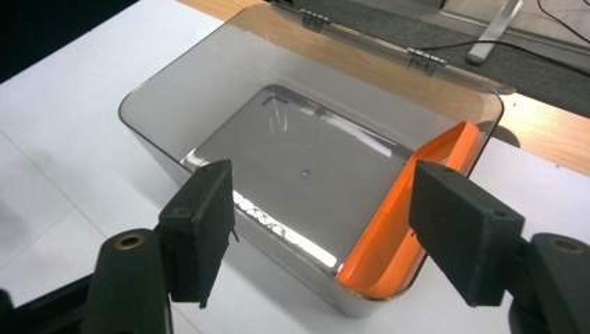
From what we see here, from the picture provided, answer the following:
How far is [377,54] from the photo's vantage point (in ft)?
0.837

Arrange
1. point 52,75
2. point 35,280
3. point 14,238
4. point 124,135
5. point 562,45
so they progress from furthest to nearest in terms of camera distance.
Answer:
point 562,45 > point 52,75 > point 124,135 > point 14,238 > point 35,280

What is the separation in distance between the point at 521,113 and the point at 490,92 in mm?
173

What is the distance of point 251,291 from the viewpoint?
0.239 metres

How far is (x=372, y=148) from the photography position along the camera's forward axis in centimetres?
30.1

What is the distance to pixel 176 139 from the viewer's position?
0.289 metres

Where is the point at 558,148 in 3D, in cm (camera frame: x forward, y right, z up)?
(31.0, 27.4, 2.0)

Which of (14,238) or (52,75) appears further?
(52,75)

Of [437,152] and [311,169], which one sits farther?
[311,169]

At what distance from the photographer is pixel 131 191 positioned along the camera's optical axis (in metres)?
0.297

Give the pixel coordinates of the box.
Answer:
(209, 89)

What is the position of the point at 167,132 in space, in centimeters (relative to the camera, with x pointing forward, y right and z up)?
(27.4, -11.5, 3.1)

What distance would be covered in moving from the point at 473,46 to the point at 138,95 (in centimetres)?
148.7

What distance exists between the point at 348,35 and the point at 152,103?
0.563 feet

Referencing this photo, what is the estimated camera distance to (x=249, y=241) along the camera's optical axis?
259mm

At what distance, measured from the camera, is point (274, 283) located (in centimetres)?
24.1

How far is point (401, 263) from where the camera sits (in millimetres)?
166

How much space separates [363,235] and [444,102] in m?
0.135
